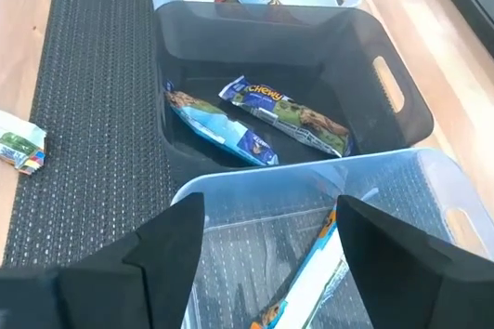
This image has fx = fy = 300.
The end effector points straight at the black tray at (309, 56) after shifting 58 millimetres right and 49 millimetres up.
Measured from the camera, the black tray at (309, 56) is 318 millimetres away.
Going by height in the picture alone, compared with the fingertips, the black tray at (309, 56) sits higher.
